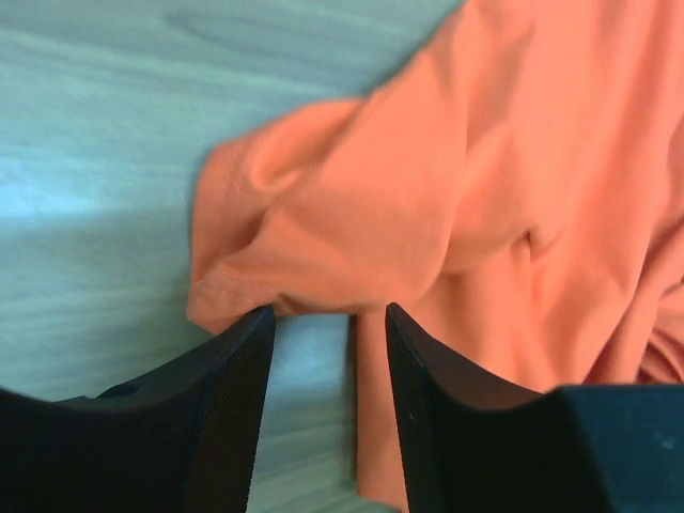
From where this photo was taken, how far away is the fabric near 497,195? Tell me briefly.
6.8in or so.
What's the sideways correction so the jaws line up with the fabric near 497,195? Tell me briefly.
Best guess: 2.7in right.
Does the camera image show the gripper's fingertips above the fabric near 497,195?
No.
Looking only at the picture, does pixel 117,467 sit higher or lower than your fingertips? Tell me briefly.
In the picture, pixel 117,467 appears lower than the fingertips.
